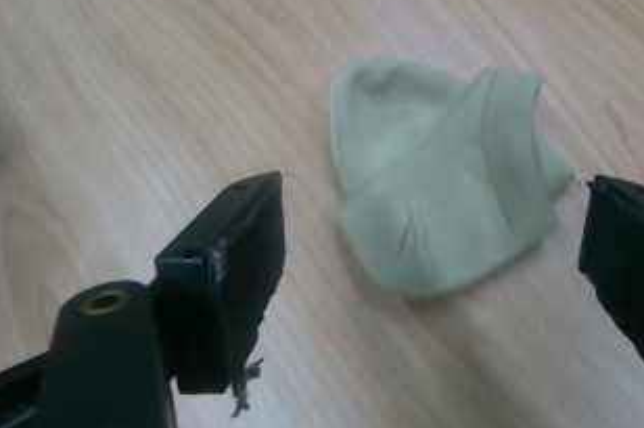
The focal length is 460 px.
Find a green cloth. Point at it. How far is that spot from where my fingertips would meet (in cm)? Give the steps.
Where the fingertips would meet: at (424, 209), depth ≈ 11.2 cm
Green cloth: at (452, 178), depth ≈ 16.9 cm
Forward = object depth - fingertip depth = 16.9 - 11.2 = 5.7 cm
Right of the fingertips ≈ 1.5 cm
Down from the fingertips ≈ -0.8 cm
Total distance = √(forward² + right² + down²) = √(5.7² + 1.5² + (-0.8)²) = 5.9 cm
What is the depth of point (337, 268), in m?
0.170
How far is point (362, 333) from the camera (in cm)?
16.2
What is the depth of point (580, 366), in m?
0.156
